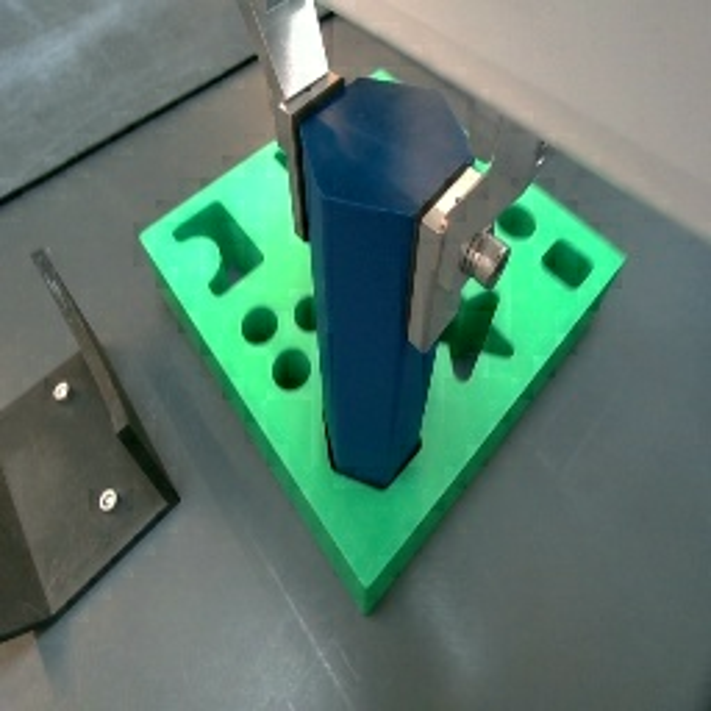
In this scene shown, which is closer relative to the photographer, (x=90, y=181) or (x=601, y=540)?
(x=601, y=540)

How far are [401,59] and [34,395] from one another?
420mm

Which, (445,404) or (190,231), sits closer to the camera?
(445,404)

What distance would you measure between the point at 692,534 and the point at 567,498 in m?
0.07

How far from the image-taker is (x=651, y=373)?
29.9 cm

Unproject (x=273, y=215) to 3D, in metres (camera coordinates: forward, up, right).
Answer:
(0.299, 0.073, -0.051)

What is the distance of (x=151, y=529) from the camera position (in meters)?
0.26

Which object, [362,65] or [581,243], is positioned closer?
[581,243]

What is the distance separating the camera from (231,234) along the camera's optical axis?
1.023 feet

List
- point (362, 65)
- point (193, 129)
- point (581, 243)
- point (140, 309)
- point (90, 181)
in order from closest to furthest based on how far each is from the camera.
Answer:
point (581, 243) → point (140, 309) → point (90, 181) → point (193, 129) → point (362, 65)

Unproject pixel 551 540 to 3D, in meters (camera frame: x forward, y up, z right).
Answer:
(0.251, -0.081, 0.119)

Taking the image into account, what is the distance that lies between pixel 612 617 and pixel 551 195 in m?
0.26

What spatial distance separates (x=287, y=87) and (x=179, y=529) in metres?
0.21

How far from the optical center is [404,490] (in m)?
0.21

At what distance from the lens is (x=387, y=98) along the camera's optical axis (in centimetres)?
13.4

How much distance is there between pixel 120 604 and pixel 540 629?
0.756ft

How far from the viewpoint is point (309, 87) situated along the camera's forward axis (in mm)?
130

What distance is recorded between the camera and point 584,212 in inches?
14.47

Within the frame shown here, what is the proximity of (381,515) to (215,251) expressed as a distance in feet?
0.56

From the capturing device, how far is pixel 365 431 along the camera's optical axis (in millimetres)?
179

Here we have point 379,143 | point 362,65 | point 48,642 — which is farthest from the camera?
point 362,65

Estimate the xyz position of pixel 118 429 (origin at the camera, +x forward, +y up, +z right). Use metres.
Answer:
(0.207, -0.027, -0.110)

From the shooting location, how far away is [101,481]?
264 millimetres
